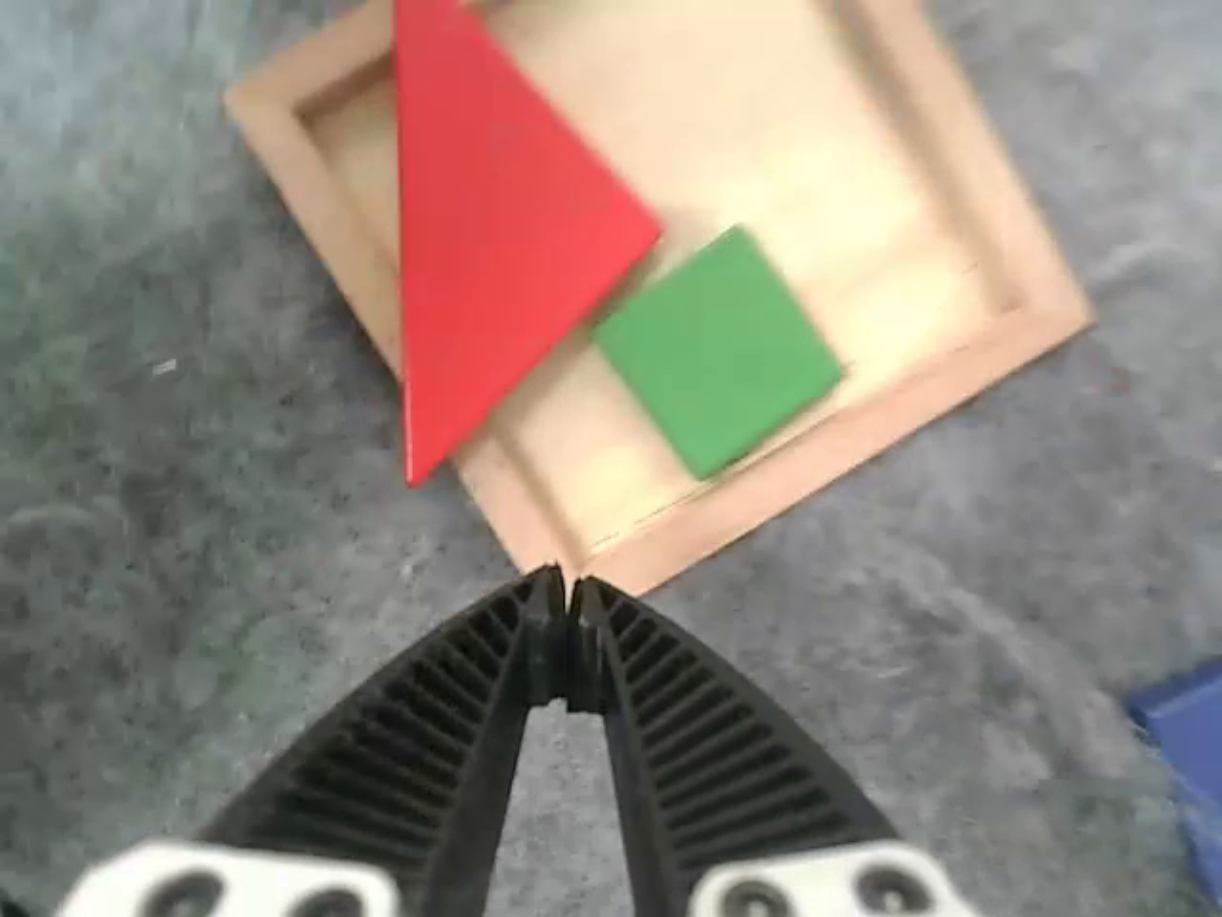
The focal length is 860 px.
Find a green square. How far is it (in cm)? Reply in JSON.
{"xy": [716, 348], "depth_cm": 15.9}
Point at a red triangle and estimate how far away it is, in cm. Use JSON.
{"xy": [487, 211], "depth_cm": 16.0}
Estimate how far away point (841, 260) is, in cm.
17.0
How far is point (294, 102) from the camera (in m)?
0.164
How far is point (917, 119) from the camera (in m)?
0.164
